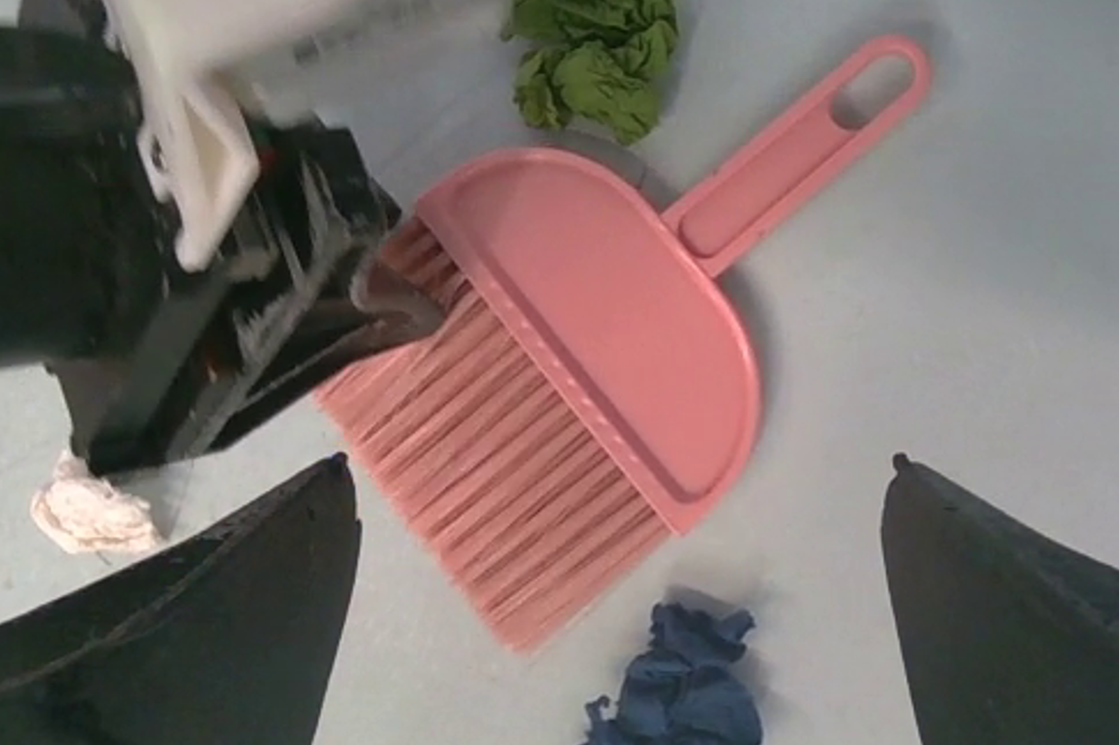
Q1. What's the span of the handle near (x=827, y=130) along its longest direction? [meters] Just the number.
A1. 0.083

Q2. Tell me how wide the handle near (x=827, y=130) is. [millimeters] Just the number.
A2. 22

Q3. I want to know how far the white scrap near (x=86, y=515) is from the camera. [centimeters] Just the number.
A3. 31.0

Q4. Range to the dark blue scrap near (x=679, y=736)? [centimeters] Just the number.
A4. 27.4

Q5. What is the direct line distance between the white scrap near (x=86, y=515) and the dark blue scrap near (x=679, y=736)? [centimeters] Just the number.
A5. 19.6

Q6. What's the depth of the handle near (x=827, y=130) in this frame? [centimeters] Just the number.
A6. 27.2

